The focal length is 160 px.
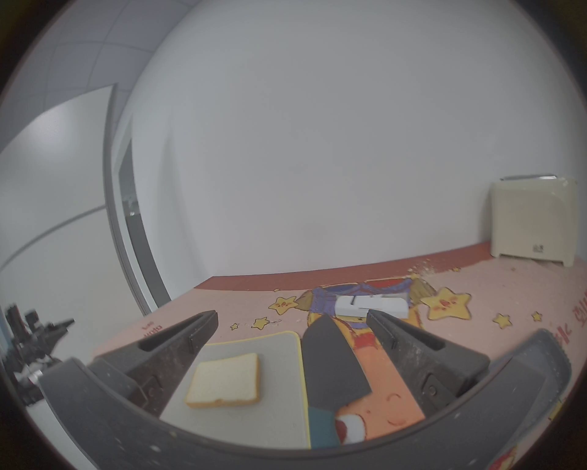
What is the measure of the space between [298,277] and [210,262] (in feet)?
1.522

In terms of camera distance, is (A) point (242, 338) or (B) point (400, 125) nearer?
(A) point (242, 338)

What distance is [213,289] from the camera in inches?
20.93

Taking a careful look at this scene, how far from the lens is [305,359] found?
17.7 cm

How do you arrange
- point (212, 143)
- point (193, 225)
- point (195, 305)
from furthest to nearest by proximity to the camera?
point (193, 225), point (212, 143), point (195, 305)

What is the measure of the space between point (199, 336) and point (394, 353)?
10.5 centimetres

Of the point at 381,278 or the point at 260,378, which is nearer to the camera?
the point at 260,378

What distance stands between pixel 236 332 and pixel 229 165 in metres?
0.512

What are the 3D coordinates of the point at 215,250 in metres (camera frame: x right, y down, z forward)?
(-0.339, 0.068, 0.651)

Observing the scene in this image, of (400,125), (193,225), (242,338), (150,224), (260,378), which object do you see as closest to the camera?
(260,378)

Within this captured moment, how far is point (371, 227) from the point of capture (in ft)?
1.242

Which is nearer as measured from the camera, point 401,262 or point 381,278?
point 381,278

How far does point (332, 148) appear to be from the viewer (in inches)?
14.53

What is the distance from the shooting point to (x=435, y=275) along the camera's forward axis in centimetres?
24.6

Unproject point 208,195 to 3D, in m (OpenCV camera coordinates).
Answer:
(-0.346, -0.162, 0.592)

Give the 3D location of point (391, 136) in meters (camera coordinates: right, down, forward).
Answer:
(0.234, -0.235, 0.303)

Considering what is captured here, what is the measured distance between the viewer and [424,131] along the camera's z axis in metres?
0.265

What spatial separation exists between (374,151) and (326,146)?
4.77 inches

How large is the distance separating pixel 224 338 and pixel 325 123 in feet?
1.779

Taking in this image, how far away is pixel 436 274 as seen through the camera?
24.6 centimetres

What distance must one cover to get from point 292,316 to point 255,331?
0.076m

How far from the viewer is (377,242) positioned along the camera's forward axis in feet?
1.247

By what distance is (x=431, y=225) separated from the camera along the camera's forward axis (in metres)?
0.312
